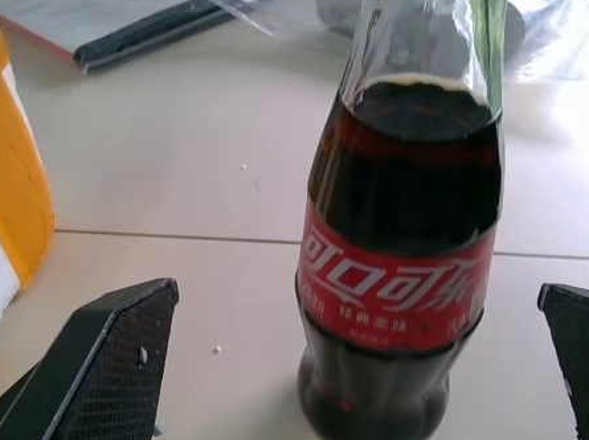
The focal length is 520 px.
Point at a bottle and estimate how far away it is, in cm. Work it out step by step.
Pixel: (407, 169)
Opposite edges: (309, 187), (499, 212)
Size in pixels = √((499 − 309)² + (212 − 187)²) = 192 px
Real size ≈ 4.7 cm
Distance from the camera = focal length × real size ÷ size in pixels = 520 × 4.7 ÷ 192 = 12.7 cm
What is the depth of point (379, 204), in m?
0.12
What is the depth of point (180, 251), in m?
0.27
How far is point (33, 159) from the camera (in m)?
0.26
